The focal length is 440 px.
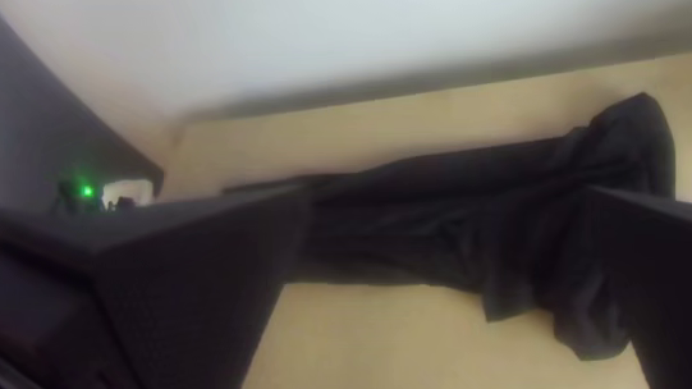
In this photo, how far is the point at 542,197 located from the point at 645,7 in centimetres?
34.5

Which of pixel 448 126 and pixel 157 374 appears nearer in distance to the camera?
pixel 157 374

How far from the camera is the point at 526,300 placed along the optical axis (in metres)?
0.381

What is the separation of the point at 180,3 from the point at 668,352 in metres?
0.908

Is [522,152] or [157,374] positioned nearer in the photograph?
[157,374]

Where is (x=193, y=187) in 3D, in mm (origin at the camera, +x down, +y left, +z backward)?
(-1, 295, -819)

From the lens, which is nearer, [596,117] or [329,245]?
[596,117]

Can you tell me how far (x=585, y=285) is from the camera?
350mm

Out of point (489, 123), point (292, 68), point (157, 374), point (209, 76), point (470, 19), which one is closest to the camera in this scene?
point (157, 374)

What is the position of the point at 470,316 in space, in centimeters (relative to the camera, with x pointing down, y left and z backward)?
(12.6, -11.6, -41.8)

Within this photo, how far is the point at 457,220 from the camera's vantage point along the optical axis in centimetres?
45.9

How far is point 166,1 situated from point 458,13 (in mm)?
594

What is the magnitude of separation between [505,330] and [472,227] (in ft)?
0.381

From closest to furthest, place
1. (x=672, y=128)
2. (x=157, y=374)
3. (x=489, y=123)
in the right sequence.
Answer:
(x=157, y=374) < (x=672, y=128) < (x=489, y=123)

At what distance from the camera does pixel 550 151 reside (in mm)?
419

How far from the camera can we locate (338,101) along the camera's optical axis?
905 mm

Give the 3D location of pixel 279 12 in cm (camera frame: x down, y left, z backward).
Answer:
(-30.7, 12.6, -71.5)

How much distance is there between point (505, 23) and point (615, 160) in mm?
317

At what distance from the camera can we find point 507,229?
418mm

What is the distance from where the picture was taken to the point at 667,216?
0.063 m

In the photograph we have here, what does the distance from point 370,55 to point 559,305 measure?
0.543m

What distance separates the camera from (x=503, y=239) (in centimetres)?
41.6

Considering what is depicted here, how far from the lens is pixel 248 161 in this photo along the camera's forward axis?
2.475ft
